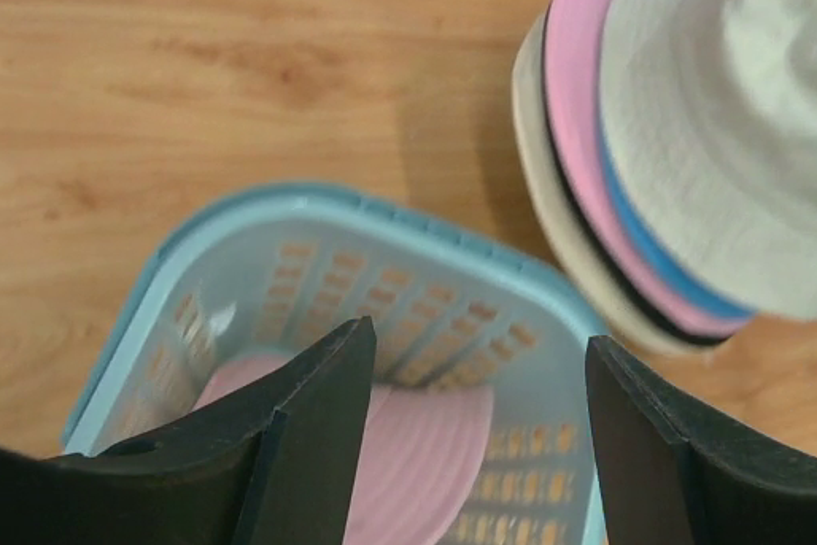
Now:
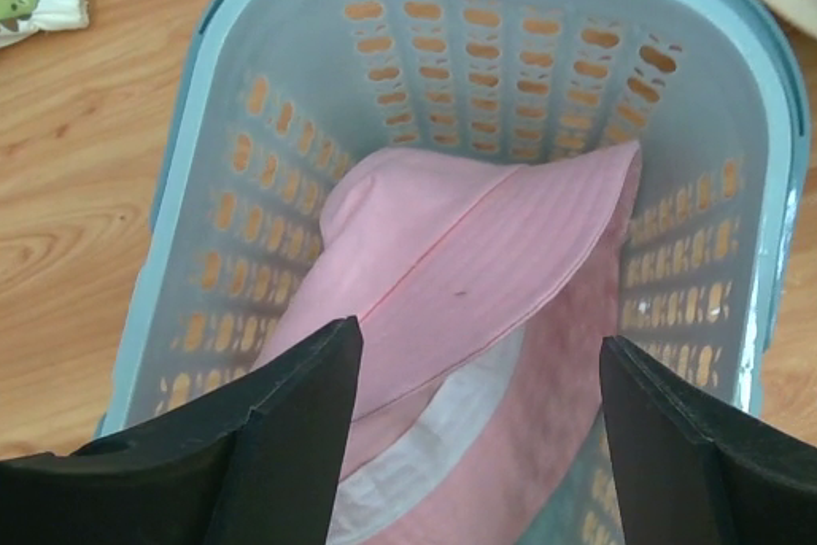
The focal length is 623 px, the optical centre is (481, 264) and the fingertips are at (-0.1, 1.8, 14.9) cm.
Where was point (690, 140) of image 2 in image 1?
[531, 395]
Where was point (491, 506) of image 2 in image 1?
out of view
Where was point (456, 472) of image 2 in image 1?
out of view
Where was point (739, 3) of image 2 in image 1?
[590, 318]
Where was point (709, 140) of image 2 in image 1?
[549, 401]
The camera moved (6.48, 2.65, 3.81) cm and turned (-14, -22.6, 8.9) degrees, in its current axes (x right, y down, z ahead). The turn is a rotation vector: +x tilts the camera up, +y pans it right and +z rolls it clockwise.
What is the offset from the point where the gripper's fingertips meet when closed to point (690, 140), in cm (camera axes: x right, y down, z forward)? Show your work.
In image 1: (531, 395)
Lens distortion: small
Corrected for the turn = (531, 395) rotated by (14, 22.6, -8.9) degrees = (808, 215)
Parallax in x = 808 - 690 = 118 px
Pixels from centre = 808 - 481 = 327 px
Depth = (focal length * move right - pixels from centre * move ahead) / parallax = (623 * 6.48 - 327 * 3.81) / 118 = (4037.04 - 1245.87) / 118 = 2791.17 / 118 = 23.7 cm
Right of the camera = (x - centre x) * depth / focal length = (690 - 481) * 23.7 / 623 = 8.0 cm
Down from the camera = (y - centre y) * depth / focal length = (140 - 264) * 23.7 / 623 = -4.7 cm
From the fingertips = (right, down, depth) - fingertips = (8.0, -4.7, 23.7) - (-0.1, 1.8, 14.9) = (8.1, -6.5, 8.8) cm
If I closed now, would that point be between the fingertips? no
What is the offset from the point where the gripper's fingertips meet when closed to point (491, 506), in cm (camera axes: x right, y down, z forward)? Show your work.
In image 1: out of view, so can't triangulate
Estimated depth ≈ 31.4 cm
Right of the camera = (x - centre x) * depth / focal length = (491 - 481) * 31.4 / 623 = 0.5 cm
Down from the camera = (y - centre y) * depth / focal length = (506 - 264) * 31.4 / 623 = 12.2 cm
From the fingertips = (right, down, depth) - fingertips = (0.5, 12.2, 31.4) - (-0.1, 1.8, 14.9) = (0.6, 10.4, 16.5) cm
If I closed now, would that point be between the fingertips? no
